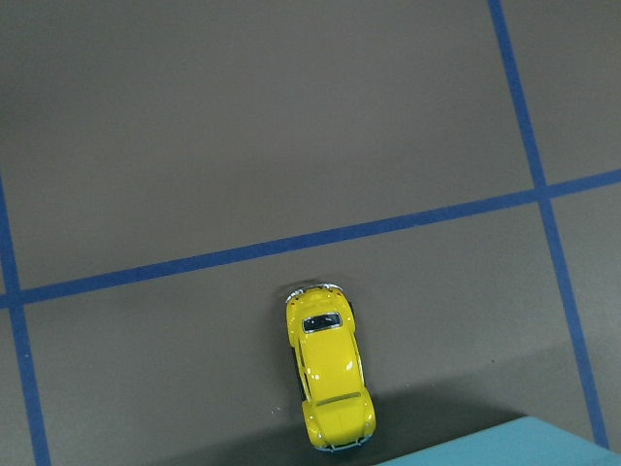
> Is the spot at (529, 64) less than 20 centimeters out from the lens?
no
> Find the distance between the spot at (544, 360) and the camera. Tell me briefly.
33 centimeters or so.
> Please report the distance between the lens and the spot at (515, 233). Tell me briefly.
33 centimeters, roughly.
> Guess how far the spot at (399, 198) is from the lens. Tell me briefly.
33 centimeters.
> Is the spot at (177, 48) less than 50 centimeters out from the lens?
yes
